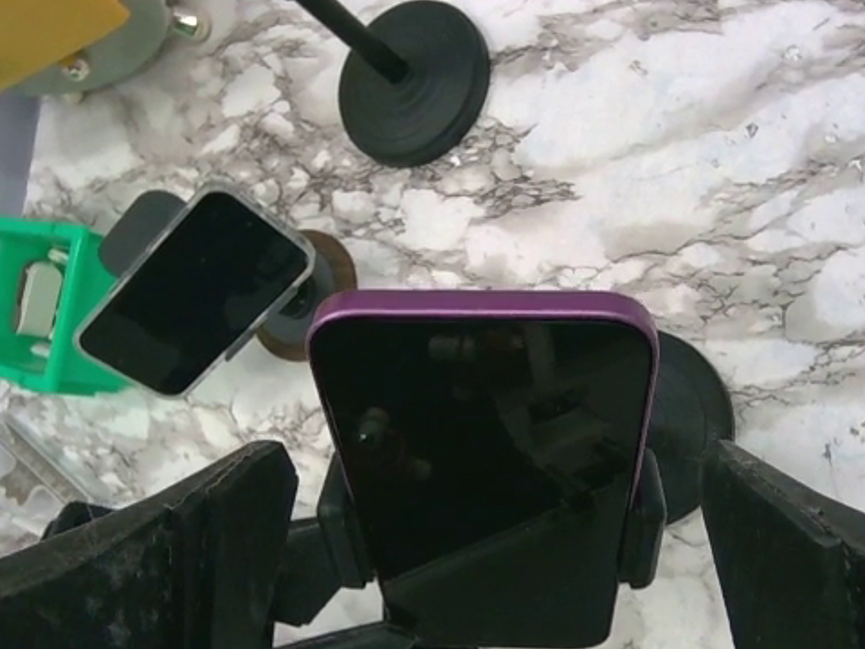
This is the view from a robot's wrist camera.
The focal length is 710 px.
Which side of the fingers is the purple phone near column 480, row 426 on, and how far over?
left 0.003 metres

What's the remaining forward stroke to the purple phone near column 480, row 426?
0.010 metres

